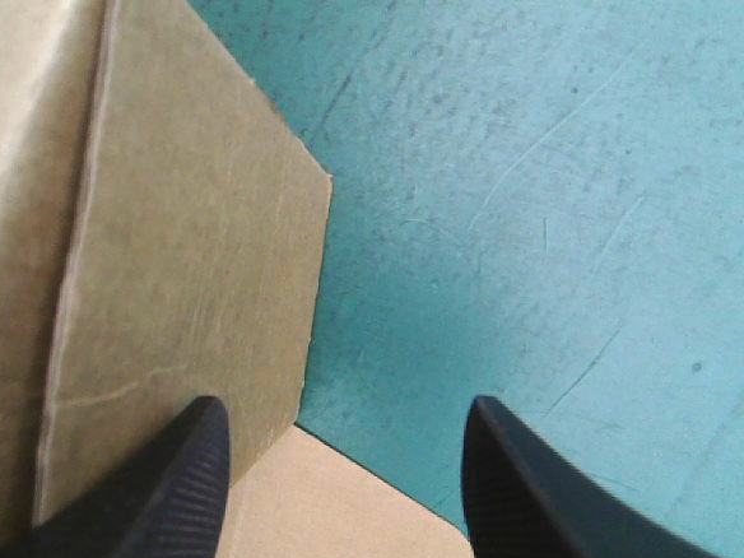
where's the cover located at (x=344, y=535) from the tool tip, lateral vertical and depth
[A] 0.1 inches to the right / 4.7 inches up / 4.1 inches forward [B] 0.1 inches to the right / 4.7 inches down / 4.1 inches forward
Answer: B
